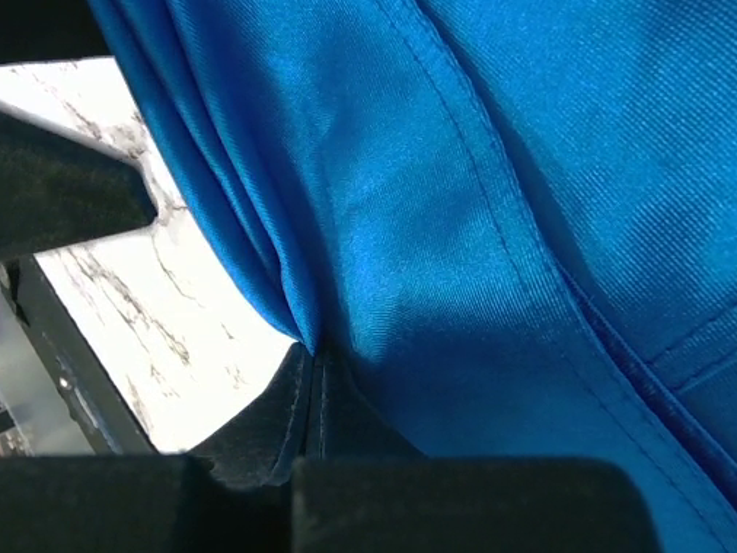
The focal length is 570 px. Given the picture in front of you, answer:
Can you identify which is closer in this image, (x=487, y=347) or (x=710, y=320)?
(x=710, y=320)

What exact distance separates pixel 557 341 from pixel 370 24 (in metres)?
0.065

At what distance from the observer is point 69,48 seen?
4.40 inches

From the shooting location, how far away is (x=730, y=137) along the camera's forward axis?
0.074m

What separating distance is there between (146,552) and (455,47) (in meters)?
0.087

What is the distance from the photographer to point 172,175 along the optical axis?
128mm

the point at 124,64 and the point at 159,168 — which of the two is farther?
the point at 159,168

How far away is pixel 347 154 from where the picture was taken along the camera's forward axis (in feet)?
0.387

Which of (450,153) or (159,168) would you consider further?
(159,168)

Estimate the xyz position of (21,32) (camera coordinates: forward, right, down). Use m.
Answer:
(0.107, -0.067, -0.047)

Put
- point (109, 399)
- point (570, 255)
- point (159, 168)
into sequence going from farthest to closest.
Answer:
1. point (109, 399)
2. point (159, 168)
3. point (570, 255)

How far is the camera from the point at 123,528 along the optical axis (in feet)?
0.100

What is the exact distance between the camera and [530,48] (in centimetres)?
8.7

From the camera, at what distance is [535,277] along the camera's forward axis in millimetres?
99

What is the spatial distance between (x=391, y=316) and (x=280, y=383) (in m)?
0.029

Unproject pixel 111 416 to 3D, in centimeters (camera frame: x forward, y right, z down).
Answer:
(37.4, -17.3, 9.4)

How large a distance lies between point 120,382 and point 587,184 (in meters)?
0.305

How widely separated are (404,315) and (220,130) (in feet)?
0.183

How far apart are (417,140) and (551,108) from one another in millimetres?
26

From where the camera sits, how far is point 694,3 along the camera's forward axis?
7.1cm

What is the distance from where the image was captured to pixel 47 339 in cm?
42.2

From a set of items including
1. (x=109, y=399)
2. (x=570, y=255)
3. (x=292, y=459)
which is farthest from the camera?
(x=109, y=399)

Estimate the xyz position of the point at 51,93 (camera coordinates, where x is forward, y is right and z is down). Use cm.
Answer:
(23.9, -13.7, -7.9)
